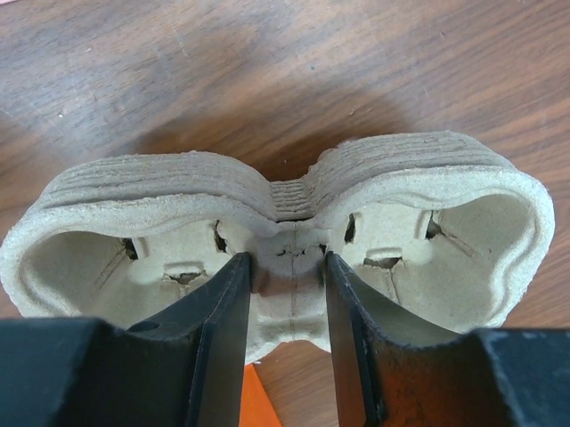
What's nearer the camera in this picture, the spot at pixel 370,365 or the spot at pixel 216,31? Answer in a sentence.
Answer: Of the spot at pixel 216,31 and the spot at pixel 370,365, the one nearer the lens is the spot at pixel 370,365.
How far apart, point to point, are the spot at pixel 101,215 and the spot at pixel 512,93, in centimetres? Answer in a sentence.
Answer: Between the spot at pixel 101,215 and the spot at pixel 512,93, the distance is 23.0 centimeters.
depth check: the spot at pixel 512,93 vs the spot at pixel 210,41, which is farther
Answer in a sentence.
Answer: Between the spot at pixel 512,93 and the spot at pixel 210,41, the more distant from the lens is the spot at pixel 512,93.
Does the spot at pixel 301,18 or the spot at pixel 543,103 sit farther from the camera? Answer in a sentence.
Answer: When the spot at pixel 301,18 and the spot at pixel 543,103 are compared by camera distance, the farther is the spot at pixel 543,103.
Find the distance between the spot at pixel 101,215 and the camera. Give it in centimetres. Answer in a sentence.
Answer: The range from the camera to the spot at pixel 101,215 is 11.8 centimeters.
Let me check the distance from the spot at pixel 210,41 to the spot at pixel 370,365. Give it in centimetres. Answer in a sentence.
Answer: distance from the spot at pixel 210,41 to the spot at pixel 370,365 is roughly 16.8 centimeters
